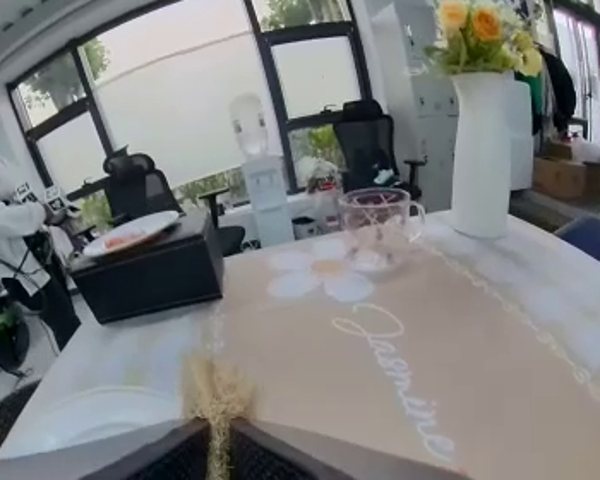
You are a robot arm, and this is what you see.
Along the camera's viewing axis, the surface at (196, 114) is 229.5 centimeters out.
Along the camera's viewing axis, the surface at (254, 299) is 31.7 centimeters out.
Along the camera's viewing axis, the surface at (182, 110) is 225.2 centimeters out.
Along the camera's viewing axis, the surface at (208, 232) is 32.9 centimeters out.
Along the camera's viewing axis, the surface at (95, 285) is 27.1 centimeters out.
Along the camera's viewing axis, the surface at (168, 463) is 5.6 centimeters out.
